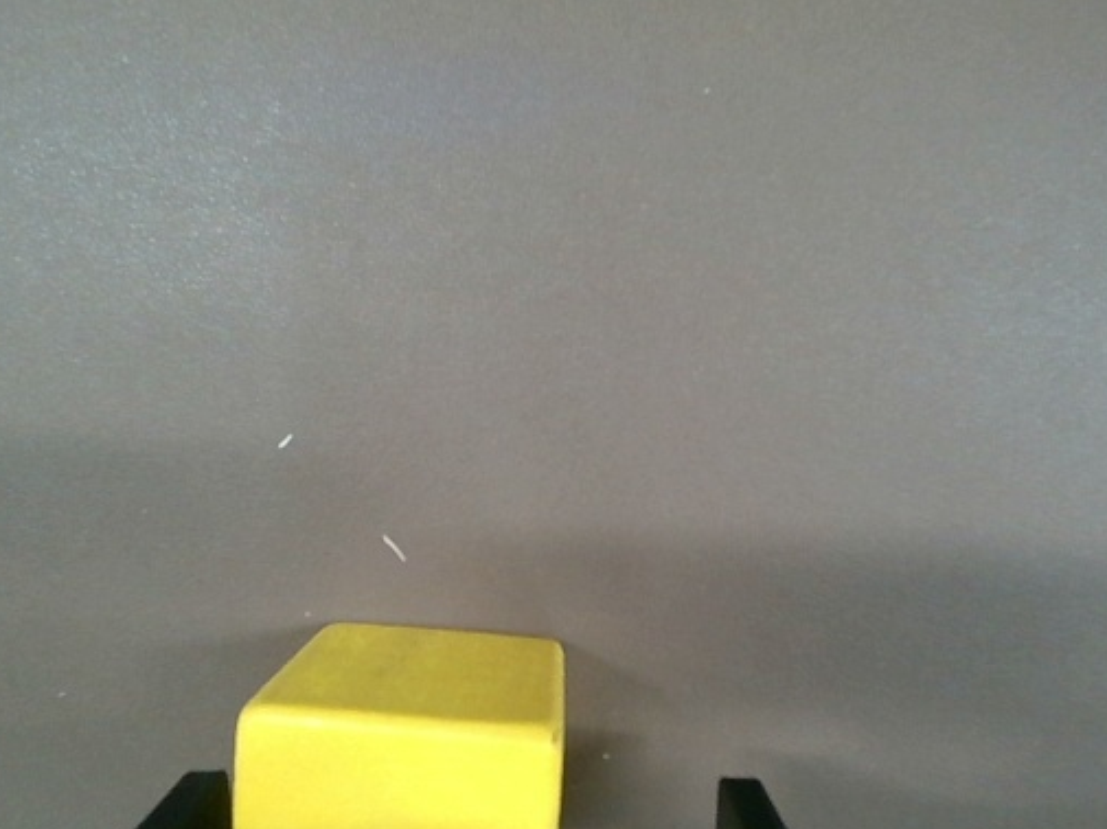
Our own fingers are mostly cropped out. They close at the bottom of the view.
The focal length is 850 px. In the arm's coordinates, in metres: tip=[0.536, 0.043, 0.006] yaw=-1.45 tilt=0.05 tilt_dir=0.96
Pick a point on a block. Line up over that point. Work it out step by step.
Block: pixel (404, 805)
Where the gripper would land: (482, 801)
Error right in the picture ~ -0.008 m
Error up in the picture ~ 0.016 m
Picture right, in the arm's axes = (cos(yaw), sin(yaw)) = (cos(-1.45), sin(-1.45)) = (0.121, -0.993)
Picture up, in the arm's axes = (-sin(yaw), cos(yaw)) = (0.993, 0.121)
Move = error right * picture right + error up * picture up = -0.008 * (0.121, -0.993) + 0.016 * (0.993, 0.121) = (0.015, 0.010) m
Target = tip + move = (0.536, 0.043) + (0.015, 0.010) = (0.551, 0.053) m
Length of the move = sqrt(0.015**2 + 0.010**2) = 0.018 m
Lined up before the move (within 0.02 m)? 0.018 < 0.02, so yes
